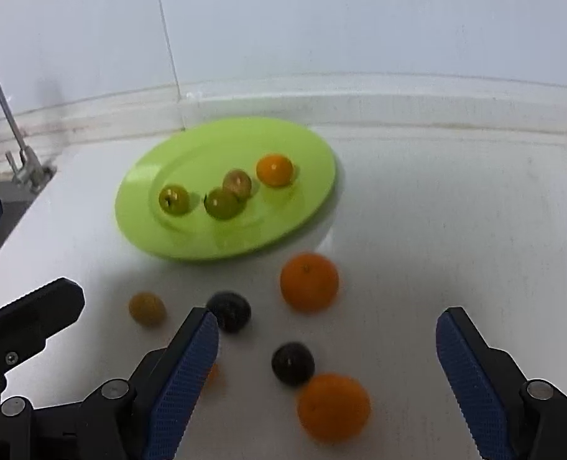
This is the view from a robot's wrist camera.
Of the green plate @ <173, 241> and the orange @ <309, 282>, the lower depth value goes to the orange.
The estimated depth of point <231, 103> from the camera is 17.4 in.
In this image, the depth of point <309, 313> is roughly 10.4 in.
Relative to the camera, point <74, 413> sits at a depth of 2.9 in.
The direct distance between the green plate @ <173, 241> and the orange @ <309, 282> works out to 5.2 in.
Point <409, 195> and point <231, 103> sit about 9.4 in from each other.
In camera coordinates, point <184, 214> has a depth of 13.8 in.
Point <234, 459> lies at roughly 7.7 in from the camera.
